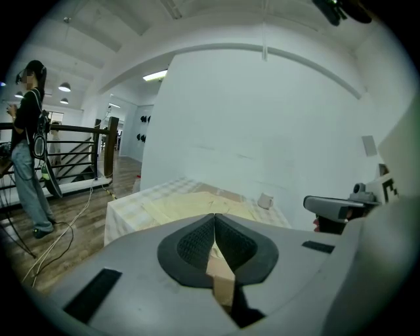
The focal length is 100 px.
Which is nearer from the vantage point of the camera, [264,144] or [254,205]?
[254,205]

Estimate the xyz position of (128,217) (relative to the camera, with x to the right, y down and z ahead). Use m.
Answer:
(-0.286, 0.173, 0.258)

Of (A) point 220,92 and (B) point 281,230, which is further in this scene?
(A) point 220,92

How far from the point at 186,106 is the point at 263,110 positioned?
0.65 metres

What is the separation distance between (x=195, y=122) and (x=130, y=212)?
75.0cm

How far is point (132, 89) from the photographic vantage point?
269.9 cm

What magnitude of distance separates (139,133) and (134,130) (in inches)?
15.59

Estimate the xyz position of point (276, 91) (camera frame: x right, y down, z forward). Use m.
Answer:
(0.512, -0.596, 0.587)

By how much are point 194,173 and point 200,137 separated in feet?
0.97

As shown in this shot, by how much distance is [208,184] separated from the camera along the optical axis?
2.596 feet

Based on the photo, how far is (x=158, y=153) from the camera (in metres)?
0.90

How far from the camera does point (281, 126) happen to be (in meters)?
0.61

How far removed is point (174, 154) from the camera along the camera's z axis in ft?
2.80

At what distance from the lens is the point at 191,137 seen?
0.80 metres

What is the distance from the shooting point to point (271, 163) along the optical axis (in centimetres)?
65.7

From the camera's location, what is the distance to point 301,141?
1.900 feet

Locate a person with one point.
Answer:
[26, 132]

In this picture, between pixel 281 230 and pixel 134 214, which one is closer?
pixel 281 230
